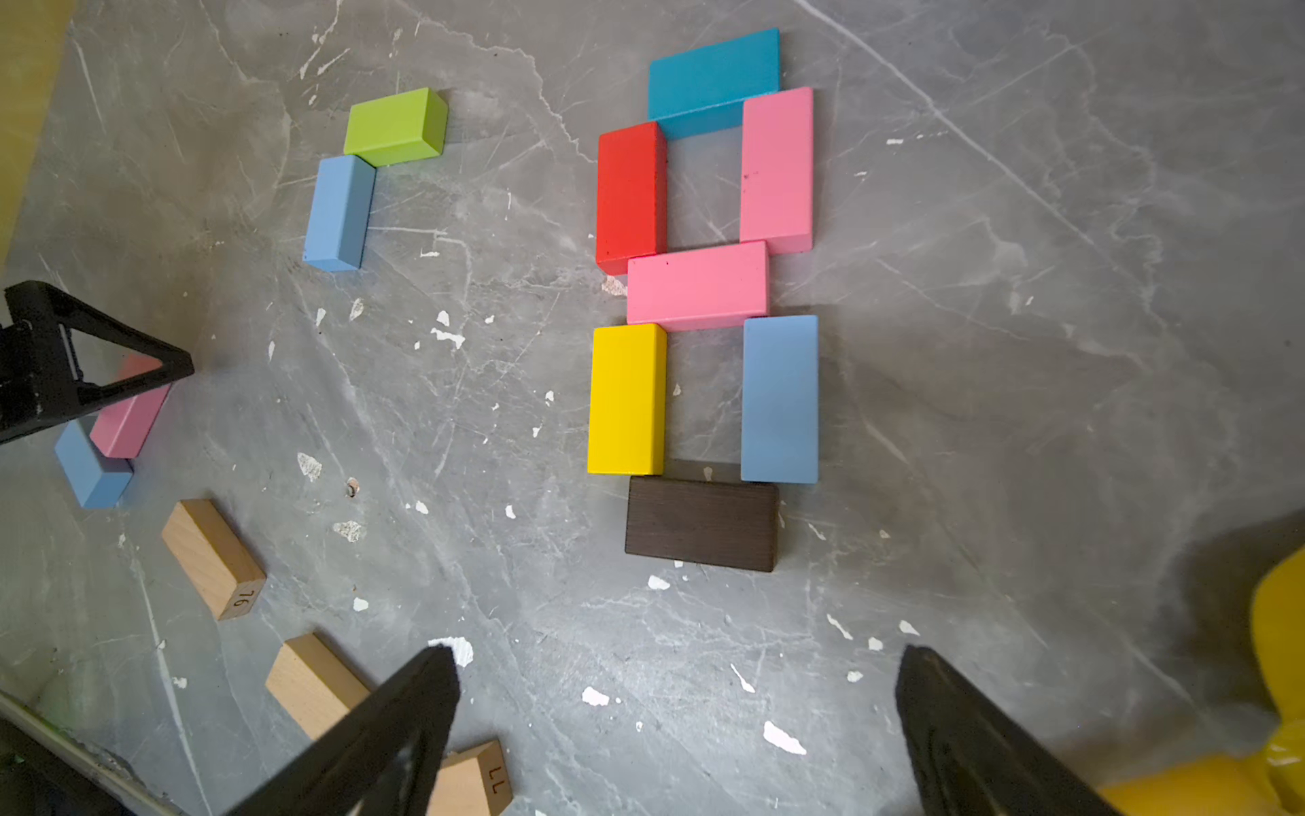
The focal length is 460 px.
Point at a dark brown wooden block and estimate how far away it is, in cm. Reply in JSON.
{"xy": [702, 523], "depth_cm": 17.8}
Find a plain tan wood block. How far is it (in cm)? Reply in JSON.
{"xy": [212, 554], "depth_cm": 25.8}
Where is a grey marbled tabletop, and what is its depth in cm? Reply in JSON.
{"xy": [1023, 353], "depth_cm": 16.6}
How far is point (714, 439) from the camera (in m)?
0.196
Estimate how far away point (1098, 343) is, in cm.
16.0
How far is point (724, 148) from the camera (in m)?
0.212
